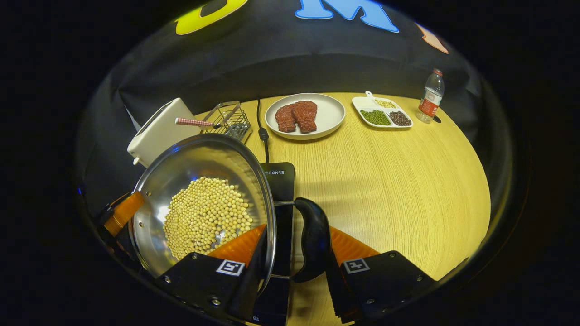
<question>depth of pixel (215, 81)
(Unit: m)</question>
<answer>0.381</answer>
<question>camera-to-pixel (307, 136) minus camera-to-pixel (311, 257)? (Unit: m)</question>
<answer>0.198</answer>
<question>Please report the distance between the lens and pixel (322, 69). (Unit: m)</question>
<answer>0.363</answer>
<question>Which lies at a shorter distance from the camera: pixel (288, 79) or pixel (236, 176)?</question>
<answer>pixel (236, 176)</answer>
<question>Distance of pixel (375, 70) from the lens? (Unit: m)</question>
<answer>0.322</answer>
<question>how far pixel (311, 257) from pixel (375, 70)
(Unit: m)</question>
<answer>0.575</answer>
